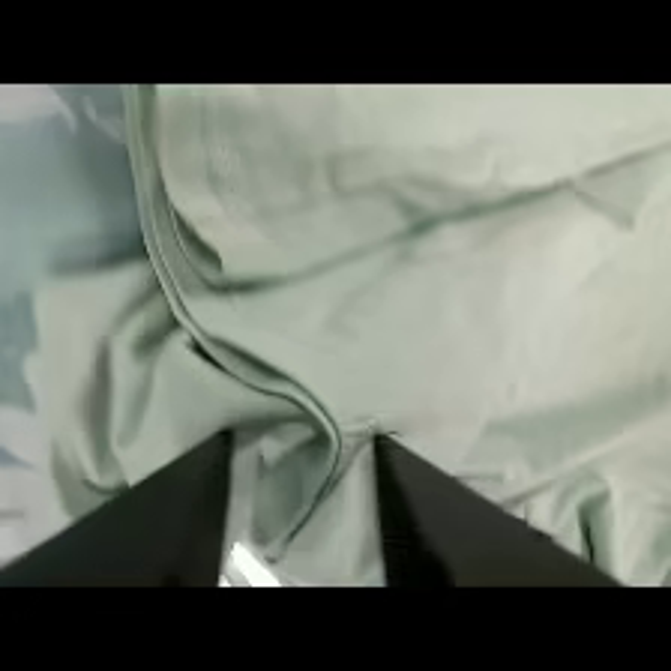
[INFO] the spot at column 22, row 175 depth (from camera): 20.9 cm
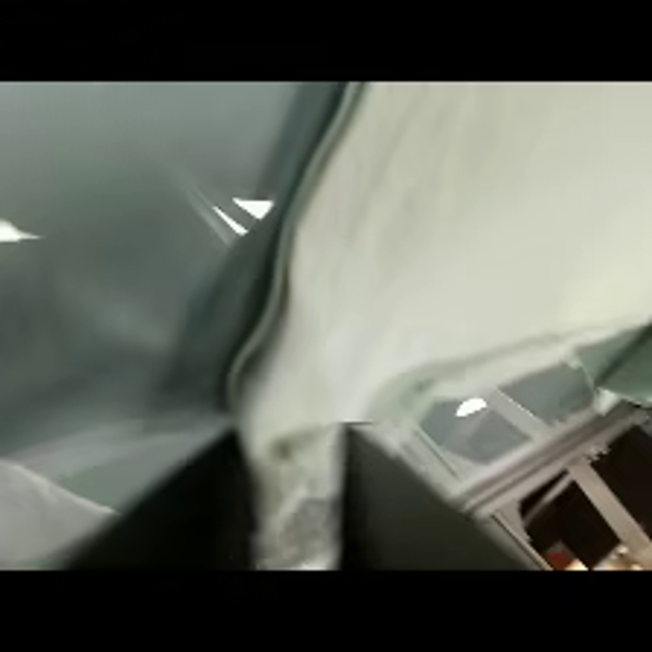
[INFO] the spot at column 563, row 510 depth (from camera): 74.0 cm
